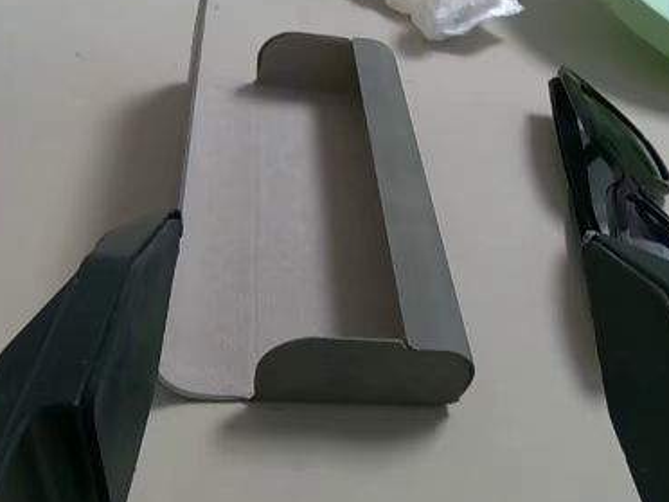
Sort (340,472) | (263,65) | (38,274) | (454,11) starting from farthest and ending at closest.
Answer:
(454,11), (263,65), (38,274), (340,472)

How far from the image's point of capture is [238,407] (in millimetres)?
192

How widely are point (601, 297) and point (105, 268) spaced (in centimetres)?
7.8

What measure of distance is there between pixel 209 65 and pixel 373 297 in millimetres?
136

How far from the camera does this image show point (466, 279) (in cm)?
24.2

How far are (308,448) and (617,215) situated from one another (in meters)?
0.139

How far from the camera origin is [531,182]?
0.286 metres

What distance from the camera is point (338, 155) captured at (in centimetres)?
27.2

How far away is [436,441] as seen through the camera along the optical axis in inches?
7.75

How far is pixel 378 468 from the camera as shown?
0.188 metres

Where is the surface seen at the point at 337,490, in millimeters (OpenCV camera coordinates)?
(1, 60, 182)

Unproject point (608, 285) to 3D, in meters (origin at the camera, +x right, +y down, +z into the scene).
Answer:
(0.044, 0.005, 0.115)

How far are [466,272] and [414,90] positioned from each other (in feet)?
0.353

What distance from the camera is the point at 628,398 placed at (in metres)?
0.107

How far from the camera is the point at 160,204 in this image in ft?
0.781

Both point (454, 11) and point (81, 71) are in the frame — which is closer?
point (81, 71)

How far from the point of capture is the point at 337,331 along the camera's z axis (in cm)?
21.5

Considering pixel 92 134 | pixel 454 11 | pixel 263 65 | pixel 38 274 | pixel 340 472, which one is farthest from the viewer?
pixel 454 11

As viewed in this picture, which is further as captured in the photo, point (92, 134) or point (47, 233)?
point (92, 134)

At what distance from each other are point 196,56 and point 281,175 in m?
0.071

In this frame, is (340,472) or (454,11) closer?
(340,472)

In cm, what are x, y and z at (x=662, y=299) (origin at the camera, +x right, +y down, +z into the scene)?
(4.5, 0.7, 9.9)

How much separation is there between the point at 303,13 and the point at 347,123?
9.1 centimetres
